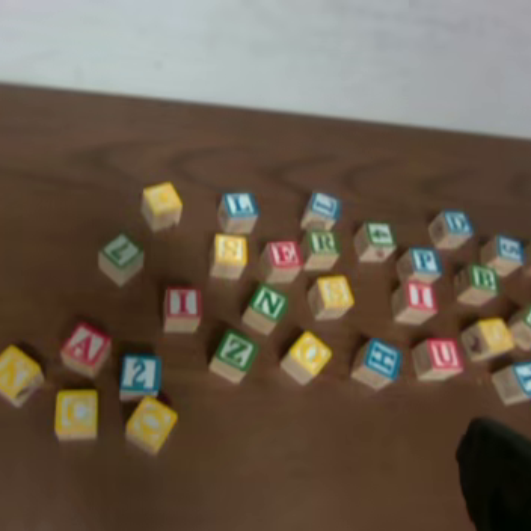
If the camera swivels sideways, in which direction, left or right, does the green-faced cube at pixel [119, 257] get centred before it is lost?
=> left
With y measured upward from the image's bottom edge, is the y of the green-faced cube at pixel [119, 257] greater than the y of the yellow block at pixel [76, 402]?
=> yes
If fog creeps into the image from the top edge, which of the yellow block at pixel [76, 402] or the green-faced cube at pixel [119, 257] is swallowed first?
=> the green-faced cube
